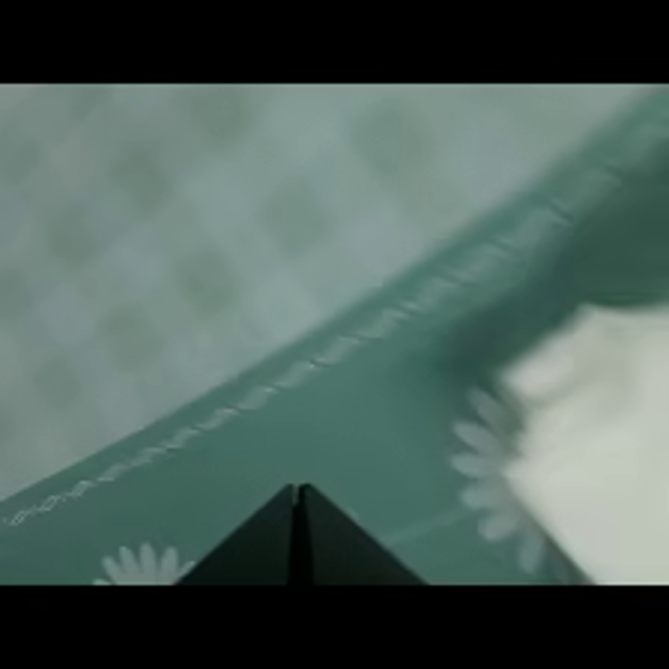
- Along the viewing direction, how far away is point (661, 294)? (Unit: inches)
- 15.1 inches.
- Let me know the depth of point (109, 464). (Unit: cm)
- 53.4 centimetres.
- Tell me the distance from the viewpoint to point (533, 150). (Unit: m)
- 0.396 metres.
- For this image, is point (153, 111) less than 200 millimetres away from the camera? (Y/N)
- N.
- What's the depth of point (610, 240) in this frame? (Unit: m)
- 0.388 metres.
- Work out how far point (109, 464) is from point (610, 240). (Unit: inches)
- 15.1 inches.
